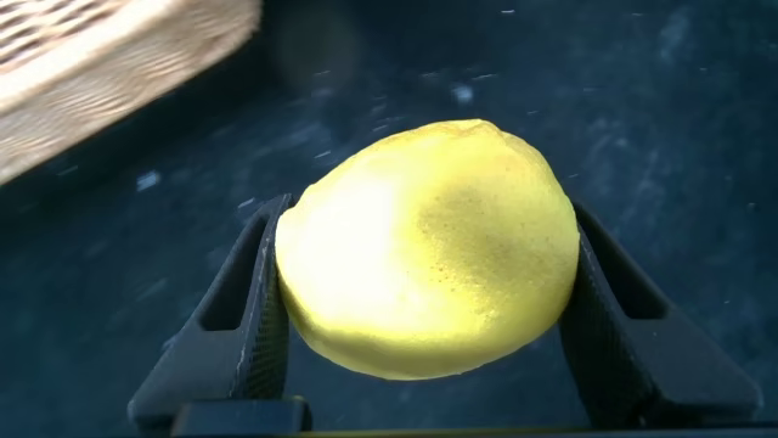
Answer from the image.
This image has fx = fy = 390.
### What would you say the width of the lemon at column 428, row 237 is in centimetres?
about 6.9 cm

### For this image, determine the depth of the lemon at column 428, row 237. Report lengths in centimetres.
about 7.6 cm

